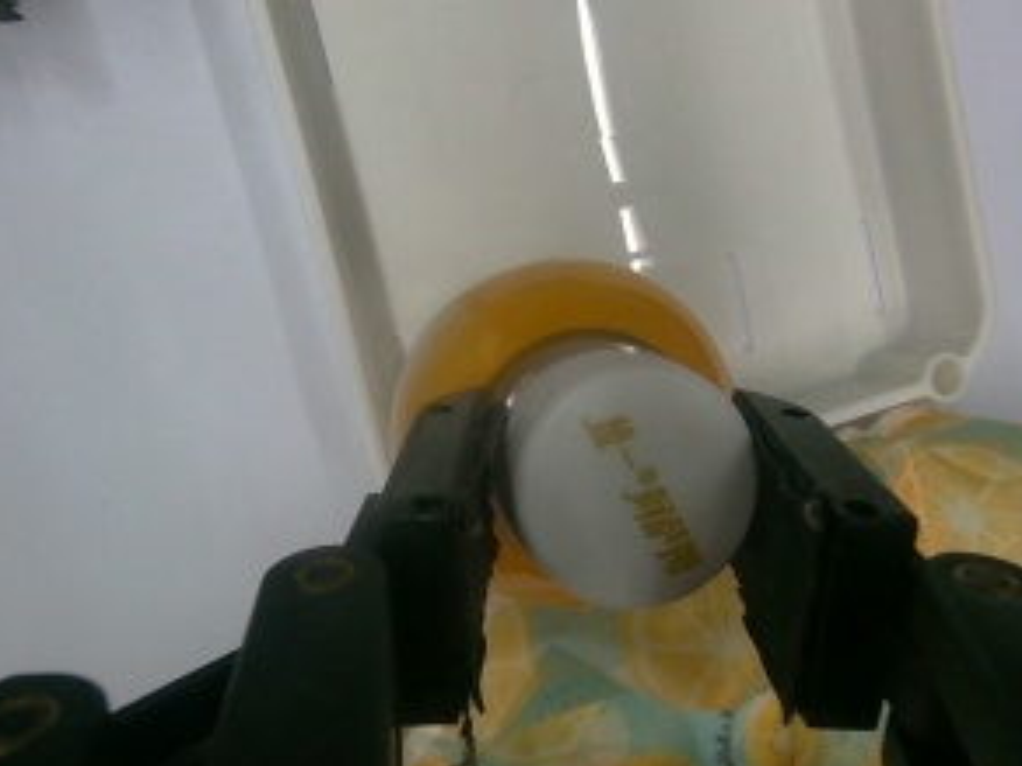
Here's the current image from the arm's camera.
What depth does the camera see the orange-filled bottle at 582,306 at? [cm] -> about 13.4 cm
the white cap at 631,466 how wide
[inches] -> about 1.2 in
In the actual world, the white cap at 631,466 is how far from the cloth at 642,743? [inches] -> about 8.4 in
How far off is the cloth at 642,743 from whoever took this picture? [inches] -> about 10.6 in
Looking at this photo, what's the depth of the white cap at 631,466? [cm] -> about 8.8 cm
